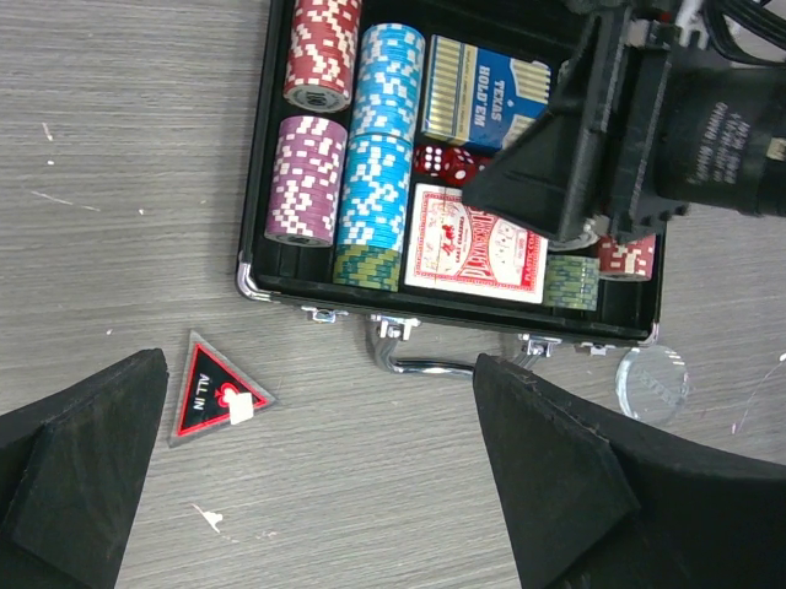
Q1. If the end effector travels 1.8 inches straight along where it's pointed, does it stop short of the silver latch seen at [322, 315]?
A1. Yes.

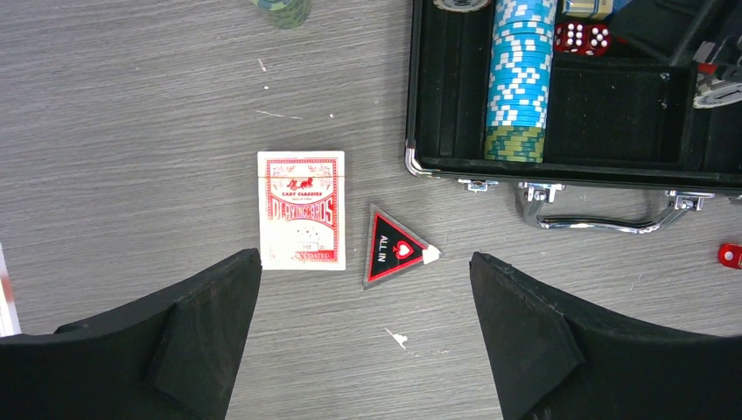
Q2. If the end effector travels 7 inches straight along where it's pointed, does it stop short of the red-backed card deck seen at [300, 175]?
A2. No.

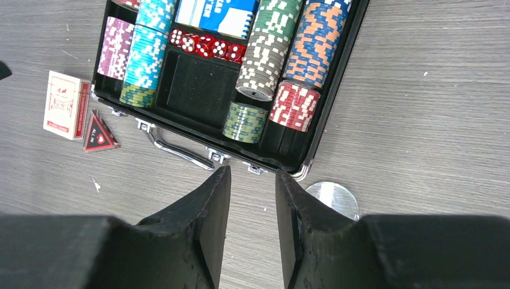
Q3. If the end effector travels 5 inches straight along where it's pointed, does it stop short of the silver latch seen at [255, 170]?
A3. No.

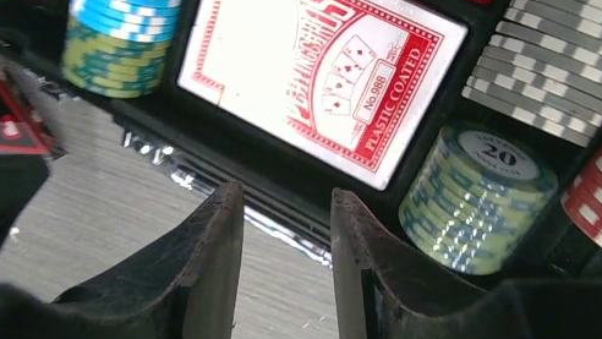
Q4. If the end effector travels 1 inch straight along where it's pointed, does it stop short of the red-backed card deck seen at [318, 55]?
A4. Yes.

